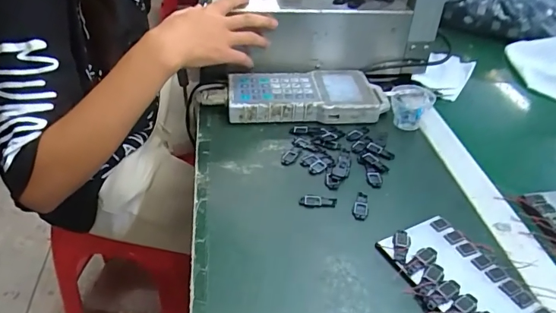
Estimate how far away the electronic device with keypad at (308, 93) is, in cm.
63.0
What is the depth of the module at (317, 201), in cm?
48.1
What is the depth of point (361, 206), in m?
0.47
